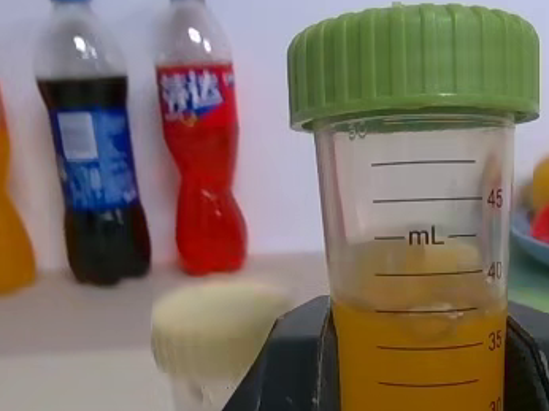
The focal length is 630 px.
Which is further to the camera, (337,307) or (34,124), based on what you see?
(34,124)

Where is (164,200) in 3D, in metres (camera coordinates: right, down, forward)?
(-0.096, -0.003, 0.578)

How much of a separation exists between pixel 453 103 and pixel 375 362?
3.4 centimetres

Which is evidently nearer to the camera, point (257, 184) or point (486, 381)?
point (486, 381)

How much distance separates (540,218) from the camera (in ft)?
1.67

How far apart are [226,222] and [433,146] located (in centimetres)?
48.1

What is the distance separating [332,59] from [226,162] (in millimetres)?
472

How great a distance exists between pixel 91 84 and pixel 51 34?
0.05 metres

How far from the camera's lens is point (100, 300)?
0.52 m

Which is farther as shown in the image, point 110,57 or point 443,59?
point 110,57

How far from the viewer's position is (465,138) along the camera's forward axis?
0.250 feet

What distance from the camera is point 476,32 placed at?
0.236ft

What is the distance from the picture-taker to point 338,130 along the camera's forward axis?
0.08m

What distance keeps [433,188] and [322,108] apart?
17mm

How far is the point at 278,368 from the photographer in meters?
0.07

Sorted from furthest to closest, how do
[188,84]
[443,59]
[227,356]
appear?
[188,84] > [227,356] > [443,59]

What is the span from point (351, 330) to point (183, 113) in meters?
0.45

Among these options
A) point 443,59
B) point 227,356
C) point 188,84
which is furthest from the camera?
point 188,84

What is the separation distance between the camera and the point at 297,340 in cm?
8.0

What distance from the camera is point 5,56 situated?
55.1cm

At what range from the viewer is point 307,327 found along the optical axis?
0.08m

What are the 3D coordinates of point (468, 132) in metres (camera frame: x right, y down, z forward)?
(0.024, -0.009, 0.076)

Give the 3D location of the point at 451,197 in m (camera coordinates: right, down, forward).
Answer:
(0.022, -0.001, 0.076)
